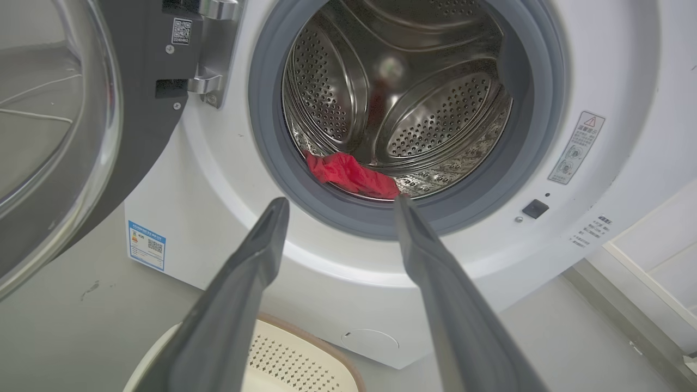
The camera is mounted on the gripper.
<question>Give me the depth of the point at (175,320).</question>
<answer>0.494 meters.</answer>
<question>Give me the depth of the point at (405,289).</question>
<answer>0.426 meters.</answer>
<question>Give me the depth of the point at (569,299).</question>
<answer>1.170 meters.</answer>
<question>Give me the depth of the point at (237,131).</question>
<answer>0.342 meters.</answer>
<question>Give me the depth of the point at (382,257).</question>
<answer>0.425 meters.</answer>
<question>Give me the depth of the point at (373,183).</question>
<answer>0.458 meters.</answer>
